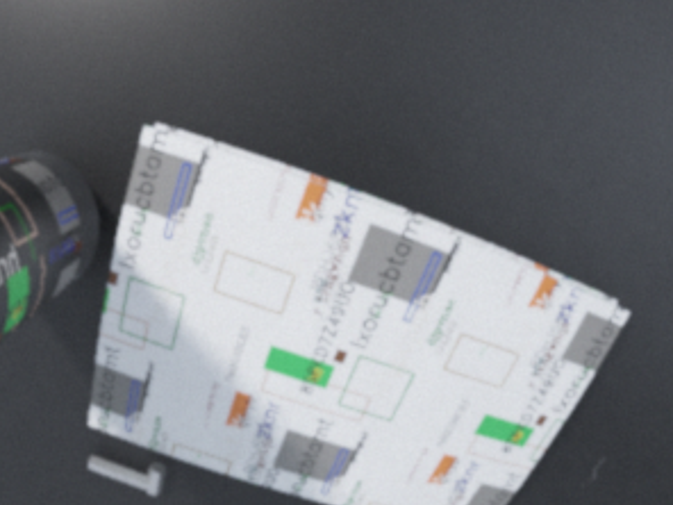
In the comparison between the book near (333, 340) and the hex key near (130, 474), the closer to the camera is the book.
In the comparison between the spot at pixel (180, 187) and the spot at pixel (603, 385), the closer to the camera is the spot at pixel (180, 187).
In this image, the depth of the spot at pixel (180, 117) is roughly 17 centimetres.
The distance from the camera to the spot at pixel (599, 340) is 18 centimetres.
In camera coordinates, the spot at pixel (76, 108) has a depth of 17 centimetres.
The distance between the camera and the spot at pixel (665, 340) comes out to 19 centimetres.
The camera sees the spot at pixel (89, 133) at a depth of 17 centimetres.
